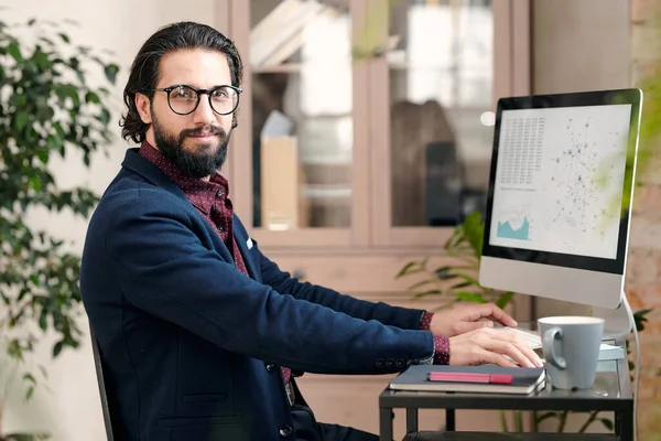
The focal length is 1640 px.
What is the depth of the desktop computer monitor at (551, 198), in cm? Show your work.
Edges: (578, 91), (556, 299)
Actual size: about 37.2 cm
Size in the image = sqrt((578 - 556)^2 + (299 - 91)^2) = 209 px
Distance = focal length * actual size / size in the image = 1640 * 37.2 / 209 = 291.9 cm
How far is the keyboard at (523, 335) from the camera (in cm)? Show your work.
Edges: (495, 327), (539, 349)
Actual size: about 8.2 cm
Size in the image = sqrt((539 - 495)^2 + (349 - 327)^2) = 49 px
Distance = focal length * actual size / size in the image = 1640 * 8.2 / 49 = 274.4 cm
